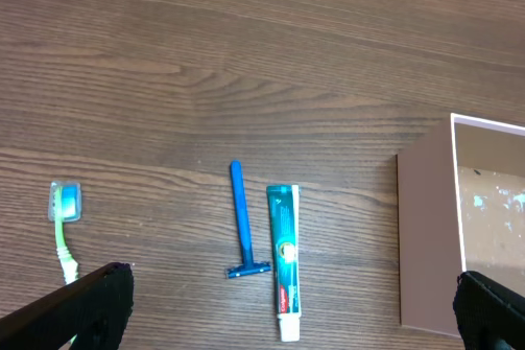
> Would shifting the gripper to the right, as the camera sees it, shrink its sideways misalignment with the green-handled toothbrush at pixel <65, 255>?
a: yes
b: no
b
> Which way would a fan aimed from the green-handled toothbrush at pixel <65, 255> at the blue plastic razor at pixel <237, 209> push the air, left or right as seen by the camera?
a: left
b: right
b
